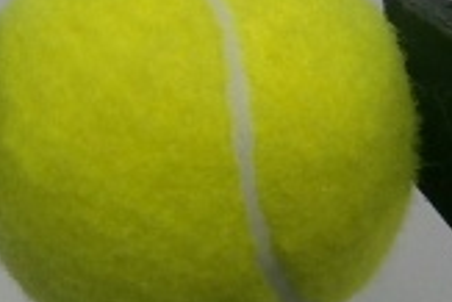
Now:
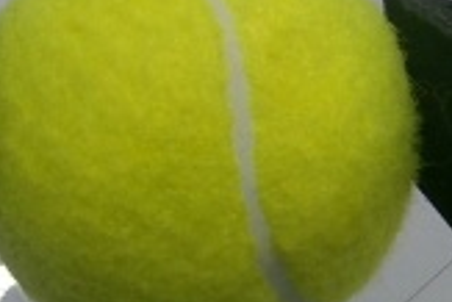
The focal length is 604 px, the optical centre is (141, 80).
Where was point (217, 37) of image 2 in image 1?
moved
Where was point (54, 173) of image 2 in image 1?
moved
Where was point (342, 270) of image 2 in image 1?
on the gripper
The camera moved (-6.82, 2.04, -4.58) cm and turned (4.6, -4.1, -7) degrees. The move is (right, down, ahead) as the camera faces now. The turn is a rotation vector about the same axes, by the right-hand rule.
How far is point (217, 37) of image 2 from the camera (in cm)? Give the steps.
In image 1: it moved, so can't triangulate
Depth by eye: about 8.1 cm
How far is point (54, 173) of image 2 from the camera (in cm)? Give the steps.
In image 1: it moved, so can't triangulate
Depth by eye: about 8.1 cm
